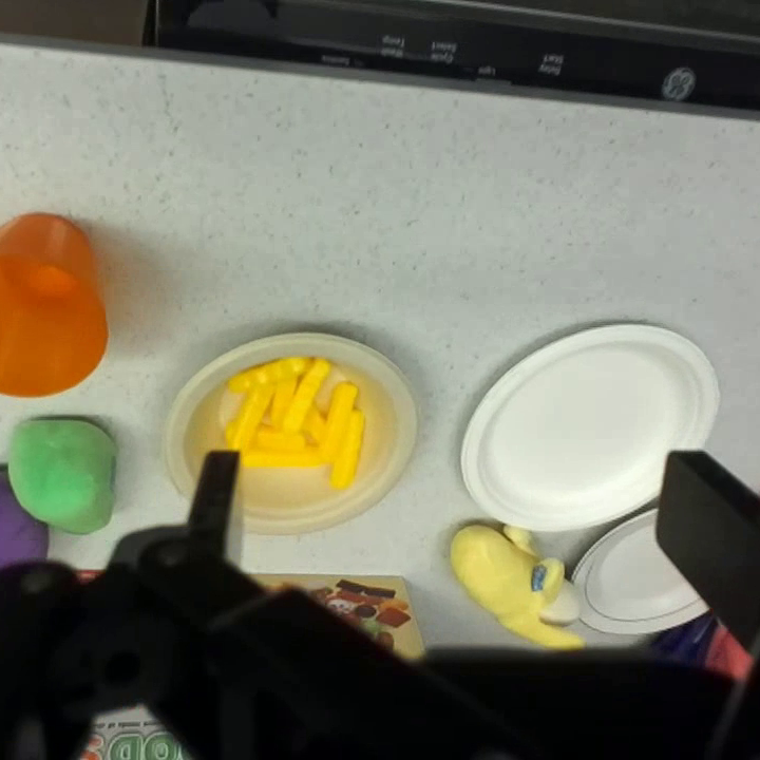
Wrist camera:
The actual distance between the translucent orange cup near (17,304) and the plain round white plate near (603,402) is close to 381 millimetres.
Of the translucent orange cup near (17,304) and the plain round white plate near (603,402), the one nearer the lens is the translucent orange cup.
The span of the plain round white plate near (603,402) from edge to edge is 177 millimetres.
